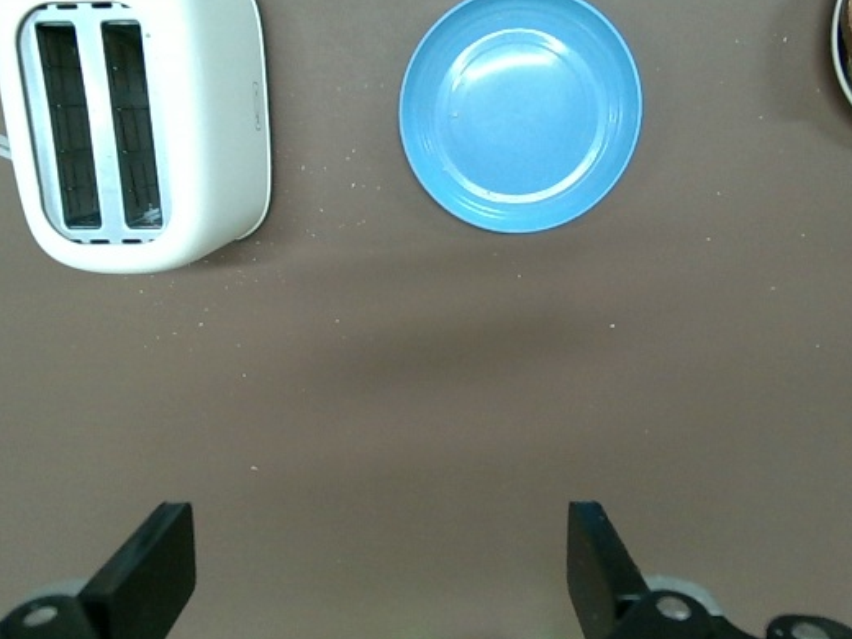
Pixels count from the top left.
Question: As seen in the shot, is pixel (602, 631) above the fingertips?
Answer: No.

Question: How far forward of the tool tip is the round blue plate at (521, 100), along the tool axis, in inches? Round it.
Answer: 15 inches.

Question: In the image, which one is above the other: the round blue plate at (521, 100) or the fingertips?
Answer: The round blue plate at (521, 100).

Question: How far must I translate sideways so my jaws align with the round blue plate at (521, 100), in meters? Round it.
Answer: Right by 0.09 meters.

